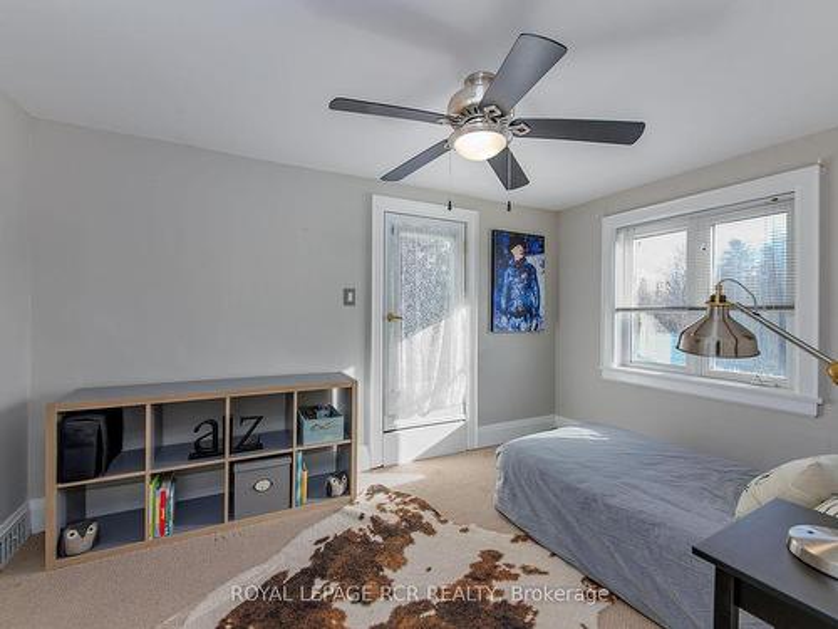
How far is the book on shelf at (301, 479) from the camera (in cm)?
241.0
